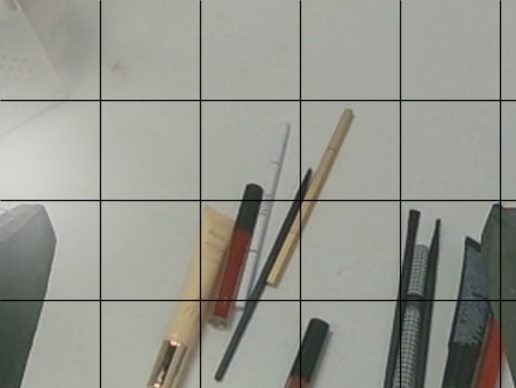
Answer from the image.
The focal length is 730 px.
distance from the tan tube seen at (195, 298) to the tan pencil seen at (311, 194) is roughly 108 mm
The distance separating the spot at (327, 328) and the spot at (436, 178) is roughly 133 mm.
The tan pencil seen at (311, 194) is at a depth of 506 mm.
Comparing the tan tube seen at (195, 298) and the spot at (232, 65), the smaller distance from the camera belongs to the tan tube seen at (195, 298).
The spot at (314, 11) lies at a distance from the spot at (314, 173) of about 171 mm.
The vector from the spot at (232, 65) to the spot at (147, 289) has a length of 205 mm.
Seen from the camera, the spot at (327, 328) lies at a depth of 448 mm.
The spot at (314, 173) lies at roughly 521 mm from the camera.
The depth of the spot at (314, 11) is 615 mm.
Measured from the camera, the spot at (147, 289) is 491 mm away.
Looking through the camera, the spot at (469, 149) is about 512 mm away.
